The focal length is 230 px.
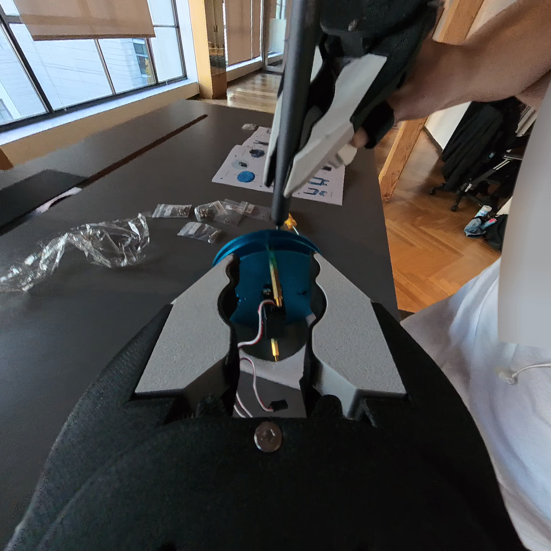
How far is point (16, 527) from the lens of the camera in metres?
0.158

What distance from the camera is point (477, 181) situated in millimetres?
2618

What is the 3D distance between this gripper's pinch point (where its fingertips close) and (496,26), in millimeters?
287

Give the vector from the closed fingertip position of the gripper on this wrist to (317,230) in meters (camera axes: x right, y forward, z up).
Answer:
(0.076, 0.262, 0.066)

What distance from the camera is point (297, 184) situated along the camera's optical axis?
17.5 cm

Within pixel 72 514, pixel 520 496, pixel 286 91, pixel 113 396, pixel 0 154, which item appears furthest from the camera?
pixel 0 154

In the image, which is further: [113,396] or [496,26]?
[496,26]

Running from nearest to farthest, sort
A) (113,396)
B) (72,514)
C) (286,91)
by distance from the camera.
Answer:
1. (72,514)
2. (113,396)
3. (286,91)

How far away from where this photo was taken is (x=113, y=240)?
35.2 cm

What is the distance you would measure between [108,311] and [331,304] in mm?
286

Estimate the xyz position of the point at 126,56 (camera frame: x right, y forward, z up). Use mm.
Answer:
(-2512, 3910, 3701)

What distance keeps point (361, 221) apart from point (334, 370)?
0.429m

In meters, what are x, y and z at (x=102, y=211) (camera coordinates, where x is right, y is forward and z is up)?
(-0.299, 0.399, 0.110)

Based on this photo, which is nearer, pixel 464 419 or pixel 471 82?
pixel 464 419

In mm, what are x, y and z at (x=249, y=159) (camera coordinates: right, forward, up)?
(-63, 564, 282)

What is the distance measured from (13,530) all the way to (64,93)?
4.841m

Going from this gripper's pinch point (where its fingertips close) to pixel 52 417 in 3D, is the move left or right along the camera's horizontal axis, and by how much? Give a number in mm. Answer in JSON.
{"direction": "left", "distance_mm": 192}

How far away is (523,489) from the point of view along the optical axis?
0.188m

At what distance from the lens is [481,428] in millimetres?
252

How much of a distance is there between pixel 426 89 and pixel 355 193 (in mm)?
341

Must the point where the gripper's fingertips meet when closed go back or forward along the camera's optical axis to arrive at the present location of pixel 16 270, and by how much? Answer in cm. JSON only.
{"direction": "forward", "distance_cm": 14.5}

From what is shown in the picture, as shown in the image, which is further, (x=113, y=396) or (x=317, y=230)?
(x=317, y=230)

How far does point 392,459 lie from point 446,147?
4199mm

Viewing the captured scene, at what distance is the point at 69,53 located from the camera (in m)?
3.100

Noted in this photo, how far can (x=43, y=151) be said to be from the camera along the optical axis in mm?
2791

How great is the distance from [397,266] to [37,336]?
225.2 centimetres

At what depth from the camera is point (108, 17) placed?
3266 mm
